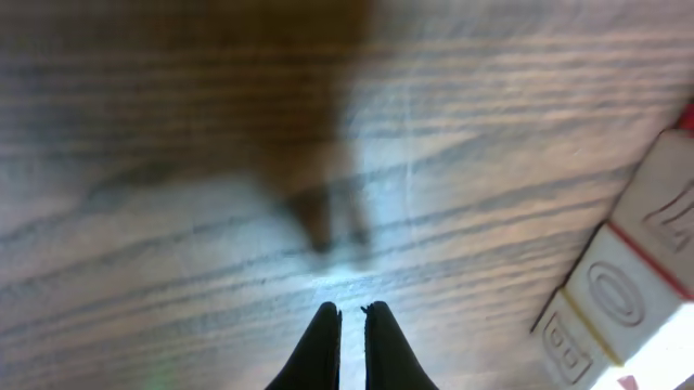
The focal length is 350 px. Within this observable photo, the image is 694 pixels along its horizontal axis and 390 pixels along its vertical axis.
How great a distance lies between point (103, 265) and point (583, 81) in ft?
0.409

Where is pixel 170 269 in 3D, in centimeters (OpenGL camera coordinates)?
(-4.8, -2.0, -9.5)

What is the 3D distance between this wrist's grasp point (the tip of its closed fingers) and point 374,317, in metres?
0.016

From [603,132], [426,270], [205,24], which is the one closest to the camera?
[205,24]

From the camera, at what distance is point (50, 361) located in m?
0.115

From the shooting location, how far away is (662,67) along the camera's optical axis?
7.6cm

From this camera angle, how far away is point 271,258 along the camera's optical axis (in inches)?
3.82

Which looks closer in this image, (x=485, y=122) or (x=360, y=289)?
(x=485, y=122)

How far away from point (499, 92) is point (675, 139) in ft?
0.156

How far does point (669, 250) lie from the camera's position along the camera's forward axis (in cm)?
8.5

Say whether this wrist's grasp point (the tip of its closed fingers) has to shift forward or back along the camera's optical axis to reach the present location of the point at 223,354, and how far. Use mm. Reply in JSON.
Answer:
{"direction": "forward", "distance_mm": 28}

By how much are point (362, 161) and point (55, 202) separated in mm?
70

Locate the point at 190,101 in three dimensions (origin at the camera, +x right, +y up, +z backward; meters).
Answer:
(-0.031, 0.018, -0.069)

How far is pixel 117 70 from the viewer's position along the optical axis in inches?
2.51

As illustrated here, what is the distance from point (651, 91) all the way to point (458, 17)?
0.051m

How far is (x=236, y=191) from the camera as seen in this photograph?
8.3 cm

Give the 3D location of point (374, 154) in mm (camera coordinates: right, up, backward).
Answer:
(6, 9, -81)

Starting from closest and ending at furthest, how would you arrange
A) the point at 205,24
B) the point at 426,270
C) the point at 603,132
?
1. the point at 205,24
2. the point at 603,132
3. the point at 426,270

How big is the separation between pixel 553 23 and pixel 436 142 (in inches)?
1.25

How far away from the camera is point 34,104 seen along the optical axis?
6.6cm

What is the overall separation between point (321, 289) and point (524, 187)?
6.4 centimetres

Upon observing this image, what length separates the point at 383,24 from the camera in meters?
0.064

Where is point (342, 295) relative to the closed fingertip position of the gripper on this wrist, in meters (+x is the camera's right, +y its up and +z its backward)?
(-0.001, 0.002, -0.015)

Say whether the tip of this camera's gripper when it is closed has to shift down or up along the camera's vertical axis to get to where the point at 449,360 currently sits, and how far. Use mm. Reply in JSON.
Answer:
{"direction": "down", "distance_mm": 34}

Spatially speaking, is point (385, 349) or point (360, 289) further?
point (360, 289)

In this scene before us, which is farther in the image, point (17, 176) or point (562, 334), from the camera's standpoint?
point (562, 334)

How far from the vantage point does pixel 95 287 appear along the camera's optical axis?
97mm
